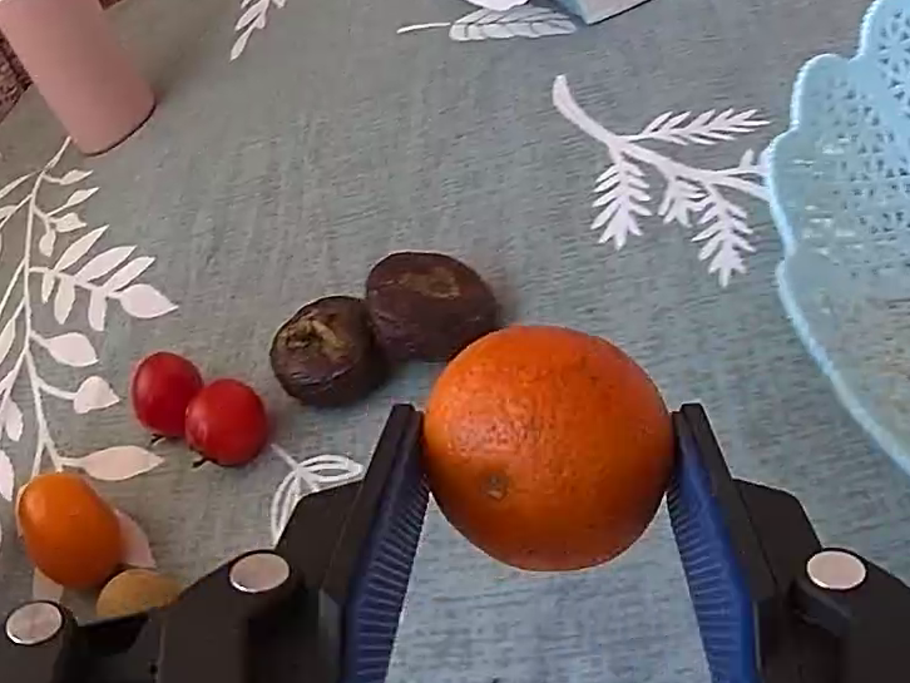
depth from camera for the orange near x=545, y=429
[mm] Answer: 102
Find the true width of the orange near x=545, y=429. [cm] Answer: 3.6
